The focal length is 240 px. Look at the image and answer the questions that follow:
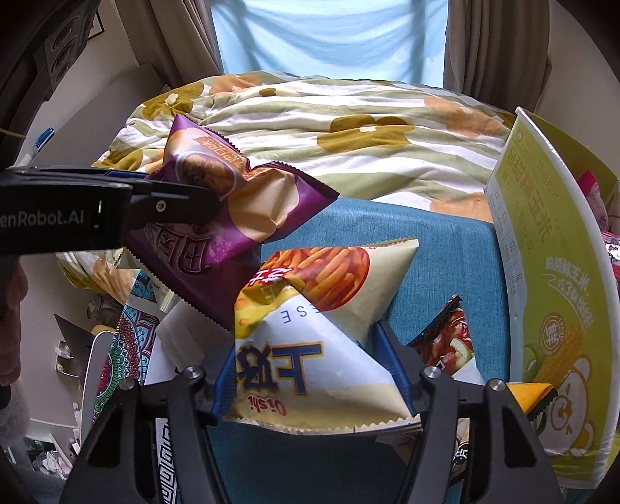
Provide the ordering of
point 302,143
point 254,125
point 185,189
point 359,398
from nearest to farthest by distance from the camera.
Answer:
point 359,398 < point 185,189 < point 302,143 < point 254,125

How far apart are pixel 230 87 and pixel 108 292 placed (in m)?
0.948

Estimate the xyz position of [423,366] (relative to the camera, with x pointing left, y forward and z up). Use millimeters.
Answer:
(-41, 75, -37)

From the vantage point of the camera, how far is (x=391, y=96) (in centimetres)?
62.8

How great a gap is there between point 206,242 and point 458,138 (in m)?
0.746

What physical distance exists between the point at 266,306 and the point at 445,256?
17.8 cm

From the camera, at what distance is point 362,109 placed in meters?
0.615

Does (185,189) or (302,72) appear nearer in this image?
(185,189)

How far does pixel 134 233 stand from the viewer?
99 millimetres

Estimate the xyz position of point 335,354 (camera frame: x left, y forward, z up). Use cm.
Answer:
(-0.9, 7.9, -3.1)

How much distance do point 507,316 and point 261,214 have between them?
0.222 meters

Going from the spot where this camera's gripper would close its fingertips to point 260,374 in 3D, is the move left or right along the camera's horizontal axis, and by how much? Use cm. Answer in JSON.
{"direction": "left", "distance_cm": 2.1}

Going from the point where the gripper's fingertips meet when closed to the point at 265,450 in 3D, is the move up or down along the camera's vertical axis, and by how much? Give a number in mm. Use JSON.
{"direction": "down", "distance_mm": 104}

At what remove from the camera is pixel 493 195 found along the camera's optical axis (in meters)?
0.194

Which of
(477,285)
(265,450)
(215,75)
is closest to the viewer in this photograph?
(265,450)

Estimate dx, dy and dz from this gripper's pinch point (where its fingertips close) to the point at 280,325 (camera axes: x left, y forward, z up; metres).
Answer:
(0.013, -0.040, 0.014)

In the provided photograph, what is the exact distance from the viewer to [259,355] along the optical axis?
0.286ft

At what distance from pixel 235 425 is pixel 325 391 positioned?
0.129m

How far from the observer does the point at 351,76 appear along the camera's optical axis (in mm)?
945

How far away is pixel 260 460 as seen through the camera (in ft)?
0.439

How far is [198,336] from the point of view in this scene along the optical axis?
0.158 meters

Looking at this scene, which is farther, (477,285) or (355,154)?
(355,154)

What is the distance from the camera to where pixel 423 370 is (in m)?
0.072

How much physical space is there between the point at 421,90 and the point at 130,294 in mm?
1135

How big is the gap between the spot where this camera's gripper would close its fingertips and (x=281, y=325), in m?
0.044

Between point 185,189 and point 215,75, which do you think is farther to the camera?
point 215,75

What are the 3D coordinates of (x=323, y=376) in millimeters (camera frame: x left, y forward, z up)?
(-4, 76, -38)
